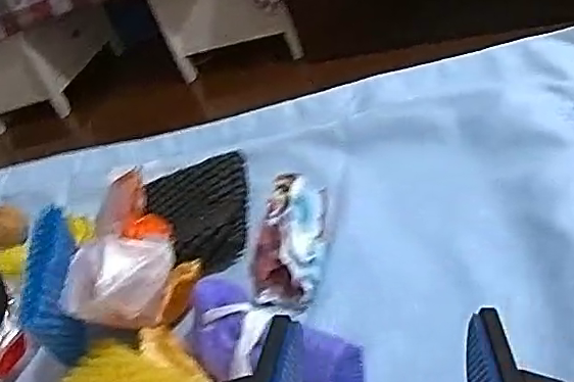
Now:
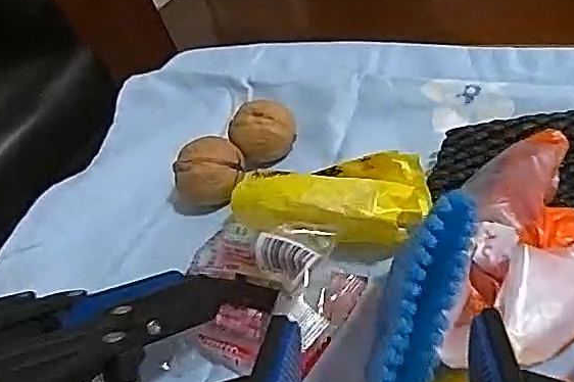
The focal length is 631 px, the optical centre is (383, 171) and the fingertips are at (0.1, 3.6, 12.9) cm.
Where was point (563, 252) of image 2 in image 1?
[136, 241]
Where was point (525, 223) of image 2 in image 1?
[114, 227]
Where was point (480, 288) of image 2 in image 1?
[87, 272]
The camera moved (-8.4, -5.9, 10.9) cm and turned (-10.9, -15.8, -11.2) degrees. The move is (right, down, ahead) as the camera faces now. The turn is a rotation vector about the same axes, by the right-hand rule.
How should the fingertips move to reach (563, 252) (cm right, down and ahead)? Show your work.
Same point in image 1: (136, 241)
Lens distortion: too large to triangulate
Depth by eye ≈ 17.5 cm
Right of the camera ≈ 5.2 cm
Down from the camera ≈ 2.3 cm
From the fingertips = (right, down, depth) − fingertips = (5.2, 2.3, 17.5) − (0.1, 3.6, 12.9) = (5.1, -1.3, 4.6) cm
Would the fingertips close on that exact spot? no
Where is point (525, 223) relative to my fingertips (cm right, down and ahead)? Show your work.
Same point in image 1: (114, 227)
Lens distortion: too large to triangulate
Depth by eye ≈ 18.7 cm
Right of the camera = (x − centre x) × depth ÷ focal length = (525 − 383) × 18.7 ÷ 631 = 4.2 cm
Down from the camera = (y − centre y) × depth ÷ focal length = (223 − 171) × 18.7 ÷ 631 = 1.5 cm
From the fingertips = (right, down, depth) − fingertips = (4.2, 1.5, 18.7) − (0.1, 3.6, 12.9) = (4.1, -2.1, 5.8) cm
Would the fingertips close on that exact spot? no
